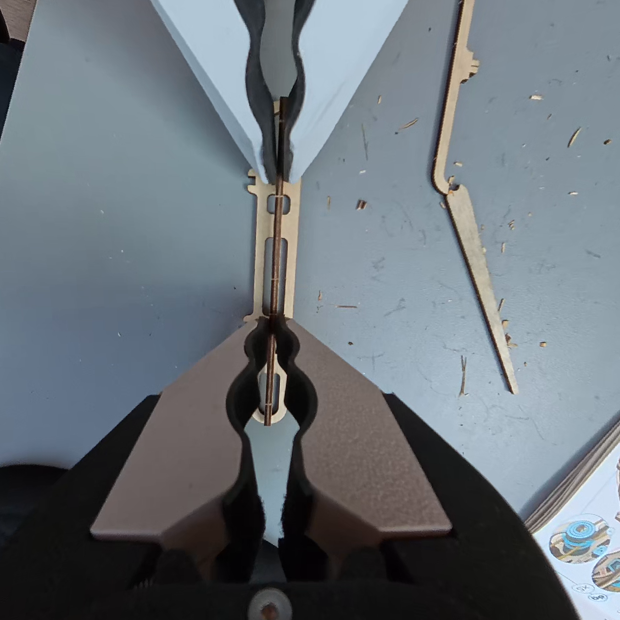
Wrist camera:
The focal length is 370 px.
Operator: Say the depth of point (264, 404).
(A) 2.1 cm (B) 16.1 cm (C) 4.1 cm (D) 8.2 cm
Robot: B
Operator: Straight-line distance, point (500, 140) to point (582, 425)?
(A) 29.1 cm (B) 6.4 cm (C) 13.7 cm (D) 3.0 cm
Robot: C
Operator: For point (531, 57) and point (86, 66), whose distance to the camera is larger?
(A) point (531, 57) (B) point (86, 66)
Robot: A
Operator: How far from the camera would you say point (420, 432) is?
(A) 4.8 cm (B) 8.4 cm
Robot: B
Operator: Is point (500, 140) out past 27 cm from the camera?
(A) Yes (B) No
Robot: B
